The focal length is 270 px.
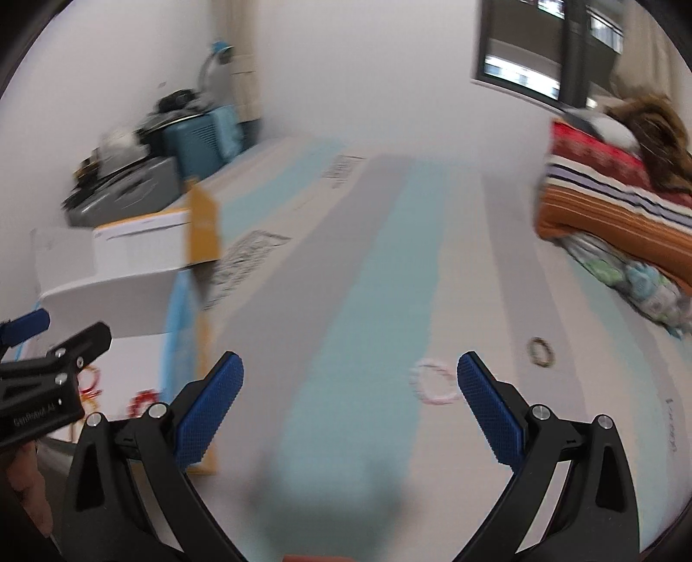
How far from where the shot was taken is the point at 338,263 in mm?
516

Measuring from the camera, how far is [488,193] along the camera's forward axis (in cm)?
84.0

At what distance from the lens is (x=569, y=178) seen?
56.1 cm

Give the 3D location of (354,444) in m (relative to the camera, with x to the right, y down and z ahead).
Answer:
(0.001, 0.182, 0.259)

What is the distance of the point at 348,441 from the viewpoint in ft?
0.86

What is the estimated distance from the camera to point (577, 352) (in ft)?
1.17

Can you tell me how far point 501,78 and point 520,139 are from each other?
0.900ft

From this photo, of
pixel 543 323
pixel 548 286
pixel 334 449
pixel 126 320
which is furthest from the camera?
pixel 548 286

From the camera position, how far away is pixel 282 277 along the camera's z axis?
0.47 meters

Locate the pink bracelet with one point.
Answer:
[434,383]

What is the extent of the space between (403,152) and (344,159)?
0.27 m

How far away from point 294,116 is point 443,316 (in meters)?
1.12

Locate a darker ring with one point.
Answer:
[541, 351]

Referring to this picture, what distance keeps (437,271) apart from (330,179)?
52.2 cm

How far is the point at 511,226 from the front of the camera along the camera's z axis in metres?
0.71

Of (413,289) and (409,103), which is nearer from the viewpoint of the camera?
(413,289)

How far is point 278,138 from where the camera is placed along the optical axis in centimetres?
109.4

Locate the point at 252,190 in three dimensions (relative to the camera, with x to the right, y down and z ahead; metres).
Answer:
(-0.316, -0.286, 0.761)

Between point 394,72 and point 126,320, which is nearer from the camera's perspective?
point 126,320
